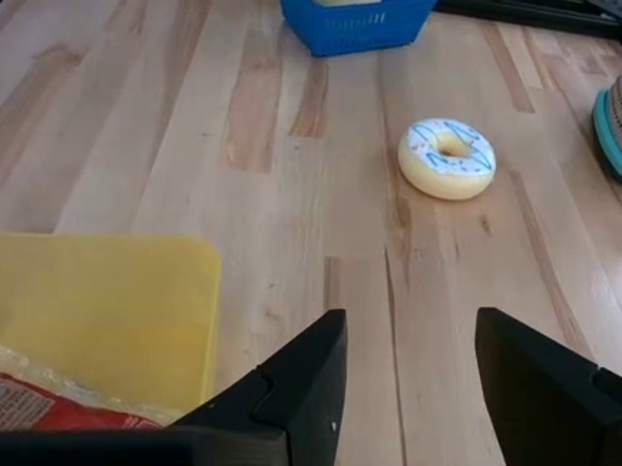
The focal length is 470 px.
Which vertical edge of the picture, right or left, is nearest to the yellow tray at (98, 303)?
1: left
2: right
1

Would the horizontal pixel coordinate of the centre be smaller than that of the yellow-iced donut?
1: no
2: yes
2

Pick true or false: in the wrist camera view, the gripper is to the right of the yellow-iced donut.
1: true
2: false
2

